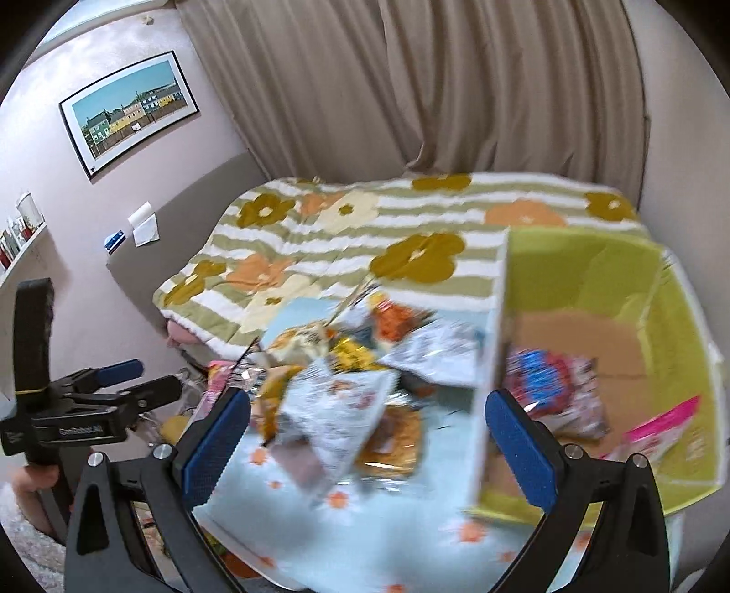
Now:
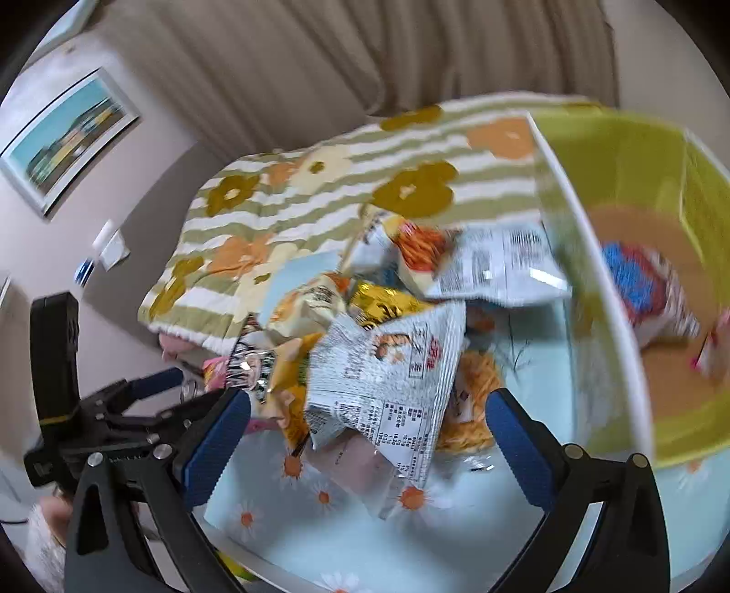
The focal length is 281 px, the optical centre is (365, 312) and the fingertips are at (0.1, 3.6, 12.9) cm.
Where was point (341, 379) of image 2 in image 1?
[304, 400]
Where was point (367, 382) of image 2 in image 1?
[319, 406]
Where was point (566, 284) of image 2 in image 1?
[476, 377]
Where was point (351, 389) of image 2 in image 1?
[308, 408]
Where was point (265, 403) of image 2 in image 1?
[252, 403]
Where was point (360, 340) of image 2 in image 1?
[324, 380]
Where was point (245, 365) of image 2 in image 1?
[245, 374]
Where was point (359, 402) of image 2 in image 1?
[310, 417]
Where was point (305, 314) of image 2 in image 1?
[296, 349]
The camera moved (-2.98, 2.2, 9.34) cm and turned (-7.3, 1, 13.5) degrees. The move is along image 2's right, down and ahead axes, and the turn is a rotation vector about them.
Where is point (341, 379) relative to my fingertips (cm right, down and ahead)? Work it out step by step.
In image 1: (304, 400)
Lens distortion: too large to triangulate
Depth by eye: about 16.9 cm
Right of the camera = (x - centre x) * depth / focal length = (341 - 365) * 16.9 / 281 = -1.4 cm
Down from the camera = (y - centre y) * depth / focal length = (379 - 312) * 16.9 / 281 = 4.0 cm
Offset = (right, down, depth) - fingertips = (-1.4, 4.0, 16.9) - (0.1, 3.6, 12.9) = (-1.5, 0.4, 4.0) cm
Between the fingers? no
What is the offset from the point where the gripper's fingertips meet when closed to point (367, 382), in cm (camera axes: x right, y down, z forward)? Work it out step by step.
In image 1: (319, 406)
Lens distortion: small
Without the rotation = (319, 406) rotated by (7.3, -1, -13.5) degrees = (334, 376)
Shift in x = 334 - 367 = -33 px
Pixels from centre = 334 - 365 = -31 px
Depth = (focal length * move right - pixels from centre * move ahead) / shift = (281 * (-2.98) - (-31) * 9.34) / (-33) = (-837.38 - (-289.54)) / (-33) = -547.84 / (-33) = 16.6 cm
Right of the camera = (x - centre x) * depth / focal length = (367 - 365) * 16.6 / 281 = 0.1 cm
Down from the camera = (y - centre y) * depth / focal length = (382 - 312) * 16.6 / 281 = 4.1 cm
Offset = (right, down, depth) - fingertips = (0.1, 4.1, 16.6) - (0.1, 3.6, 12.9) = (0.0, 0.5, 3.7) cm
Between the fingers? no
